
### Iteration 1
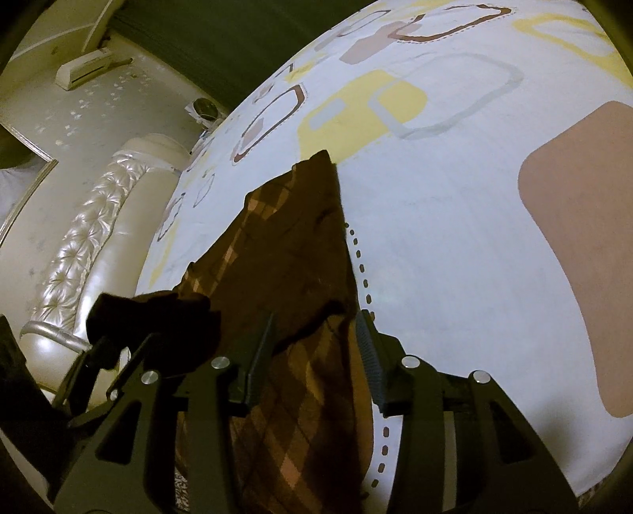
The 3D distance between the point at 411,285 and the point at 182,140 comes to ninety-three inches.
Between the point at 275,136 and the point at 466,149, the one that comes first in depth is the point at 466,149.

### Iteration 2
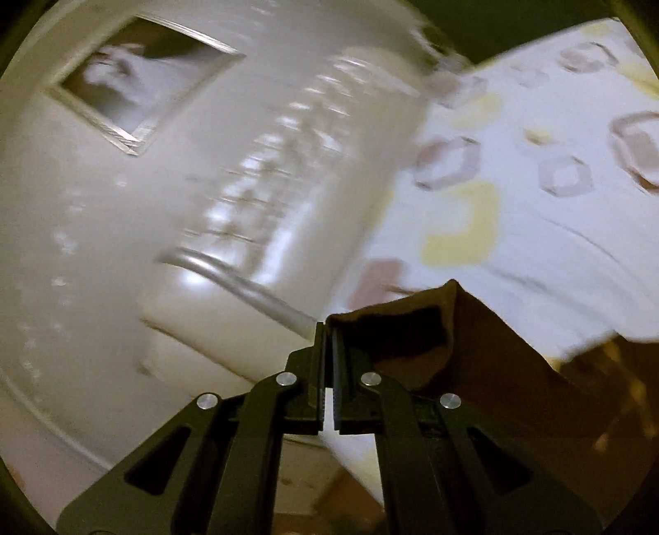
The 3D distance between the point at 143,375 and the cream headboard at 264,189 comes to thirty-nine inches.
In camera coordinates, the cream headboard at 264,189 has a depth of thirty-three inches.

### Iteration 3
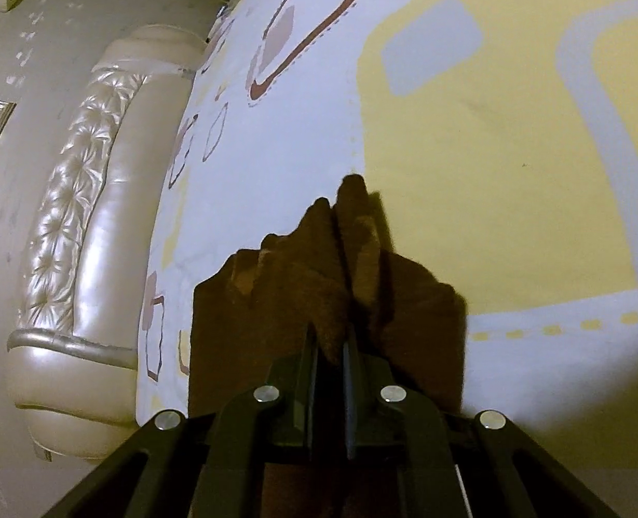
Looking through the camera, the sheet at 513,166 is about four inches away.
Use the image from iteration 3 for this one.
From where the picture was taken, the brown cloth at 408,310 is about five inches away.
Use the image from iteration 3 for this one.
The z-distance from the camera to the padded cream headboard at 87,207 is thirty-eight inches.
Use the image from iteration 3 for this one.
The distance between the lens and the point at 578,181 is three inches.
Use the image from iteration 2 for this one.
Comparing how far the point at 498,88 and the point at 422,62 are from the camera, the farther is the point at 422,62.
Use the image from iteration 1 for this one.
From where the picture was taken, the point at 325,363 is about five inches away.
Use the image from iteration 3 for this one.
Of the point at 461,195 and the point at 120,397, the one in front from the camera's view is the point at 461,195.
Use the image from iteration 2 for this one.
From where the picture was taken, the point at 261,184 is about thirty-three inches away.
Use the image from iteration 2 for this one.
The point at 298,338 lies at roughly twenty-nine inches from the camera.
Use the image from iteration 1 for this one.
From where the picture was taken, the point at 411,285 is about five inches away.
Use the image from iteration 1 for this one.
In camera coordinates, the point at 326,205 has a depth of eight inches.
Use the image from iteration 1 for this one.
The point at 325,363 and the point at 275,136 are sixteen inches apart.
